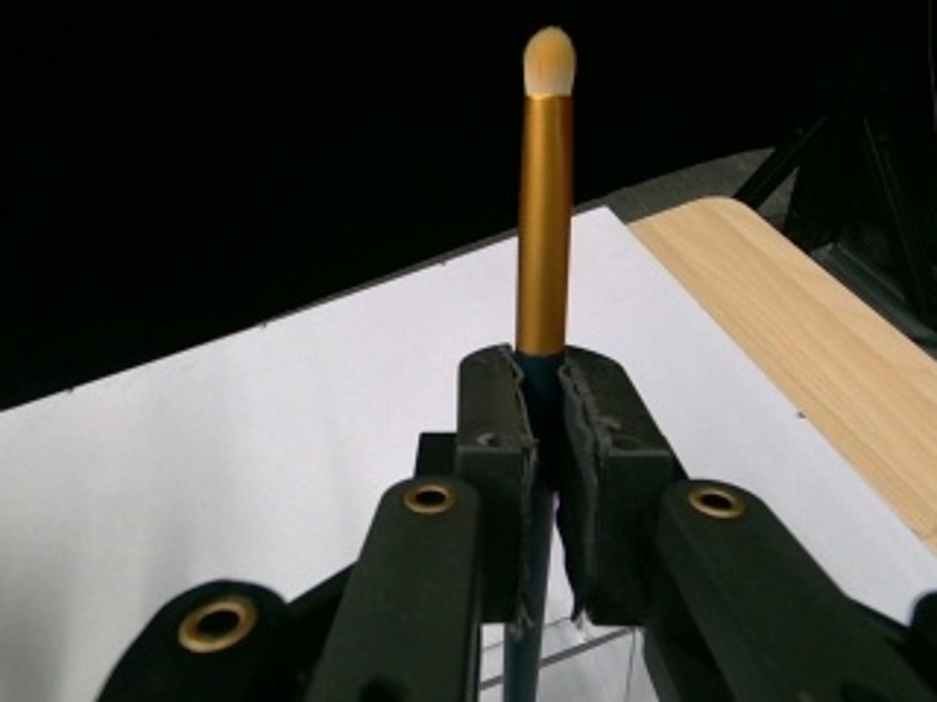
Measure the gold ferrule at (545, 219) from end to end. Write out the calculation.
Actual size ≈ 3.6 cm
Edge pixels: (542, 355), (548, 98)
Apparent size = √((548 − 542)² + (355 − 98)²) = 257 px
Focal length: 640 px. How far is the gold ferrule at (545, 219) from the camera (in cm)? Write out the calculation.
Depth = focal length × actual size / apparent size = 640 × 3.6 / 257 = 9.0 cm
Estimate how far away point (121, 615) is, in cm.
29.5
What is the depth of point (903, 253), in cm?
122.2
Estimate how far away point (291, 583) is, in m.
0.294
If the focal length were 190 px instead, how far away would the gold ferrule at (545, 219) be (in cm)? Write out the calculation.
Depth = focal length × actual size / apparent size = 190 × 3.6 / 257 = 2.7 cm
